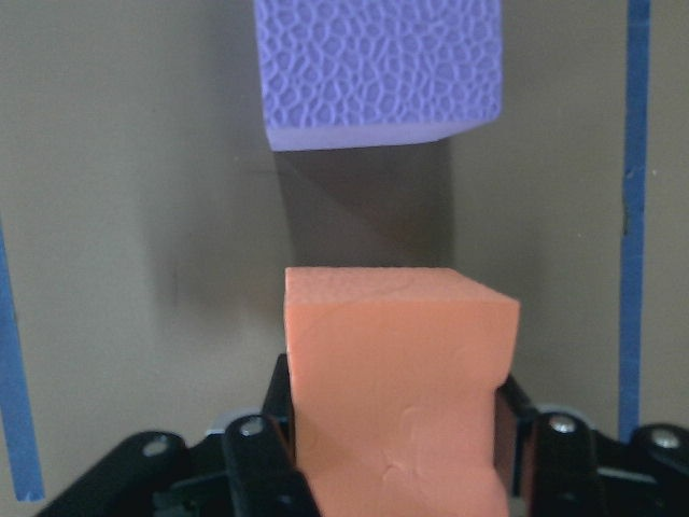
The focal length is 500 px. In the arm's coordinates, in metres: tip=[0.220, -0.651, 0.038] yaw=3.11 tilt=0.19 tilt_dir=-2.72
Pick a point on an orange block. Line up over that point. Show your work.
Orange block: at (401, 350)
Where the gripper would land: (389, 378)
Gap right in the image ~ -0.004 m
Gap up in the image ~ 0.019 m
Image right, in the arm's axes = (cos(yaw), sin(yaw)) = (cos(3.11), sin(3.11)) = (-1.000, 0.032)
Image up, in the arm's axes = (-sin(yaw), cos(yaw)) = (-0.032, -1.000)
Move = gap right * image right + gap up * image up = -0.004 * (-1.000, 0.032) + 0.019 * (-0.032, -1.000) = (0.003, -0.019) m
Target = tip + move = (0.220, -0.651) + (0.003, -0.019) = (0.223, -0.670) m
Distance to move = sqrt(0.003**2 + (-0.019)**2) = 0.019 m
Already lined up (within 0.02 m)? 0.019 < 0.02, so yes
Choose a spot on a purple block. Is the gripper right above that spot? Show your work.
Purple block: at (360, 72)
Where the gripper would land: (389, 378)
Gap right in the image ~ -0.013 m
Gap up in the image ~ 0.086 m
Image right, in the arm's axes = (cos(yaw), sin(yaw)) = (cos(3.11), sin(3.11)) = (-1.000, 0.032)
Image up, in the arm's axes = (-sin(yaw), cos(yaw)) = (-0.032, -1.000)
Move = gap right * image right + gap up * image up = -0.013 * (-1.000, 0.032) + 0.086 * (-0.032, -1.000) = (0.010, -0.086) m
Target = tip + move = (0.220, -0.651) + (0.010, -0.086) = (0.230, -0.737) m
Distance to move = sqrt(0.010**2 + (-0.086)**2) = 0.087 m
Lined up (within 0.02 m)? 0.087 >= 0.02, so no
